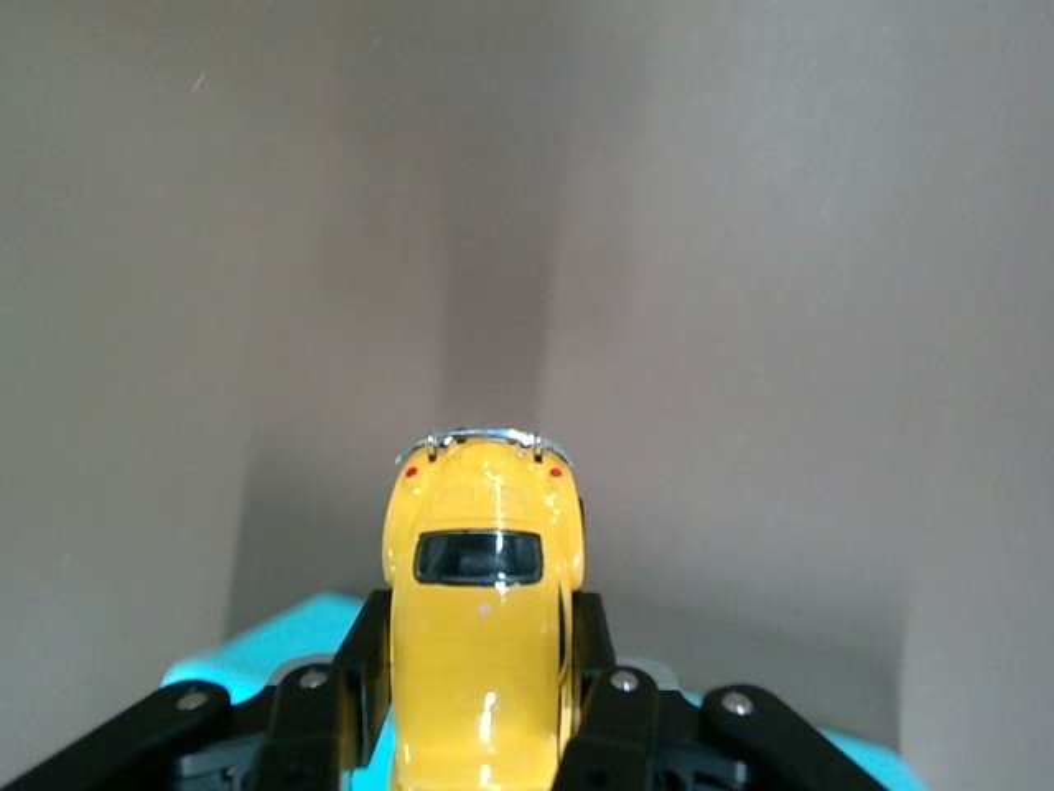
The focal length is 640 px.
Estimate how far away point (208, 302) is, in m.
0.33
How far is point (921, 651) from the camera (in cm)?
29.2
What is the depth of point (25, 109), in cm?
34.2
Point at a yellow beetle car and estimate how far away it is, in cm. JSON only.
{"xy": [485, 539], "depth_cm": 13.9}
